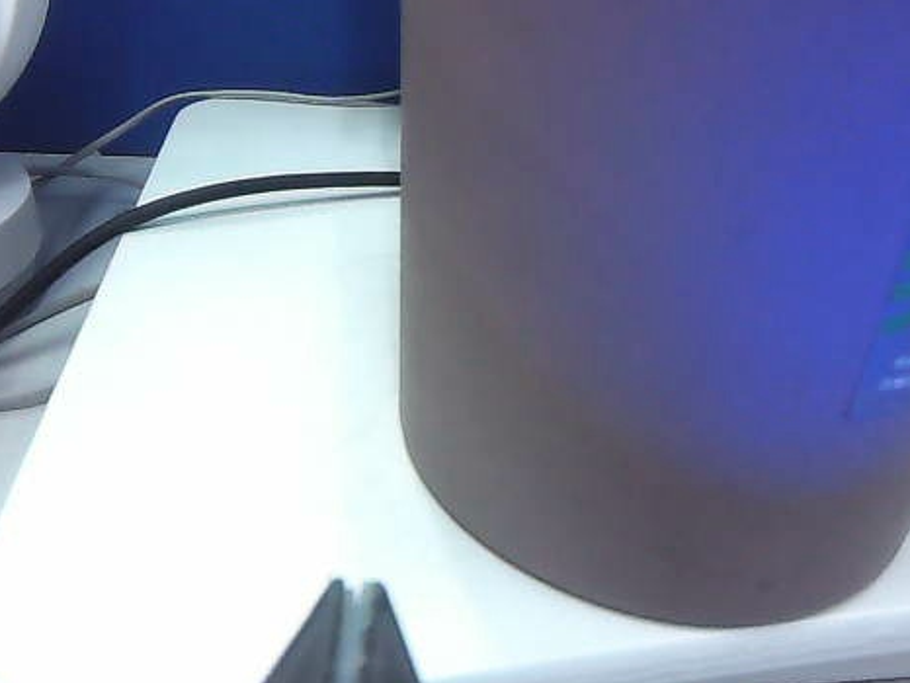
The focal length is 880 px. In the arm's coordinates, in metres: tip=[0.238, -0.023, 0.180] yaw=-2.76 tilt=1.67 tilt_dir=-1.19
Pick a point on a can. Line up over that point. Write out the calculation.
Can: at (719, 198)
Going straight down, the gripper lands: below the image
Offset right in the image ≈ 0.062 m
Offset up in the image ≈ 0.089 m
Image right, in the arm's axes = (cos(yaw), sin(yaw)) = (cos(-2.76), sin(-2.76)) = (-0.928, -0.372)
Image up, in the arm's axes = (-sin(yaw), cos(yaw)) = (0.372, -0.928)
Move = offset right * image right + offset up * image up = 0.062 * (-0.928, -0.372) + 0.089 * (0.372, -0.928) = (-0.024, -0.106) m
Target = tip + move = (0.238, -0.023) + (-0.024, -0.106) = (0.214, -0.129) m
Distance to move = sqrt((-0.024)^2 + (-0.106)^2) = 0.109 m
Already lined up (within 0.02 m)? 0.109 >= 0.02, so no
